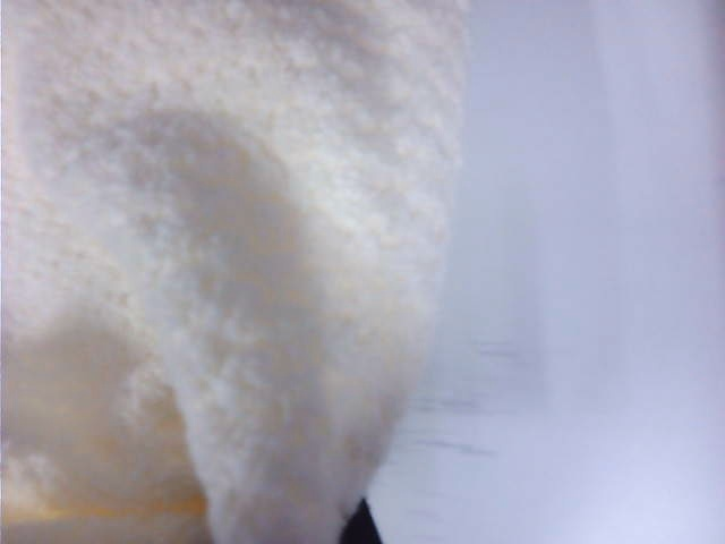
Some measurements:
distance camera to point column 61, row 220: 0.139 meters
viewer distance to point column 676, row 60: 0.148 meters
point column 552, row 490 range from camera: 0.146 meters
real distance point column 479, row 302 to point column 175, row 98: 0.103 meters
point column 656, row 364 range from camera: 0.144 meters
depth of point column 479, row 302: 0.152 meters
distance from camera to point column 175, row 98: 0.140 meters
